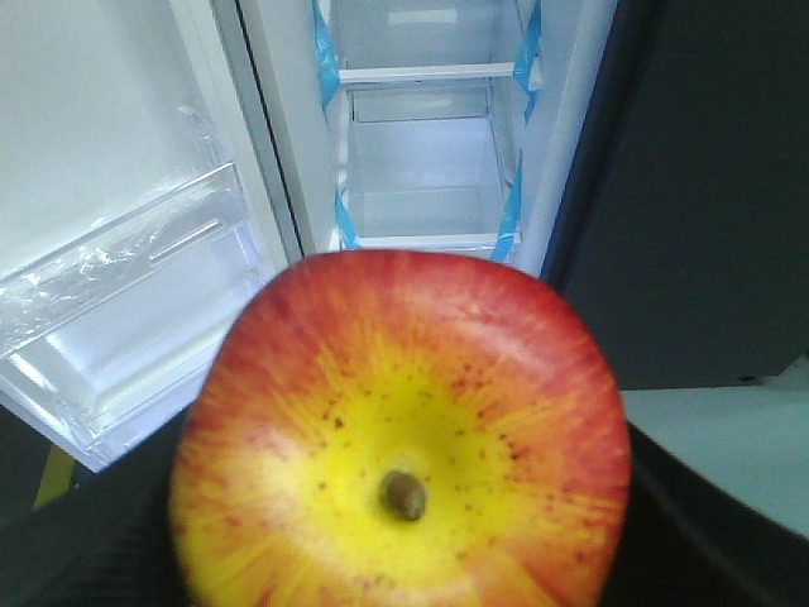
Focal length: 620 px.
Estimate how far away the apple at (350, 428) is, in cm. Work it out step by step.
Physical span ≈ 6.2 cm
Edge pixels: (185, 428), (626, 428)
Span in pixels = 626 − 185 = 441 px
Distance = focal length × physical span ÷ span in pixels = 620 × 6.2 ÷ 441 = 8.7 cm
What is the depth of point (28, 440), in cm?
123.9
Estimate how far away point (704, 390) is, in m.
1.243
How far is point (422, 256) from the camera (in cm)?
9.8
